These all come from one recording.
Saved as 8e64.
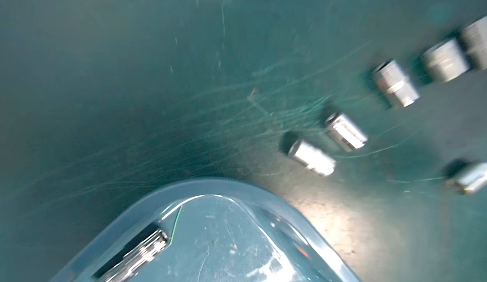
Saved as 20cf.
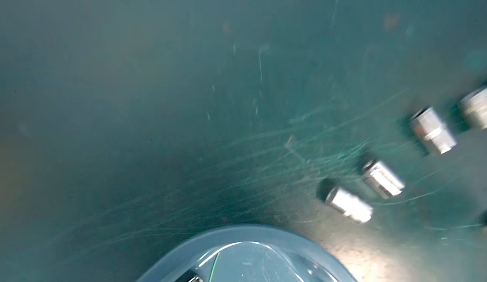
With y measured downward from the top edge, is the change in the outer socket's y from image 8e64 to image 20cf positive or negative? Positive.
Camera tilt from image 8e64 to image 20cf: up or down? Up.
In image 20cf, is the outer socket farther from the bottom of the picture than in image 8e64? No.
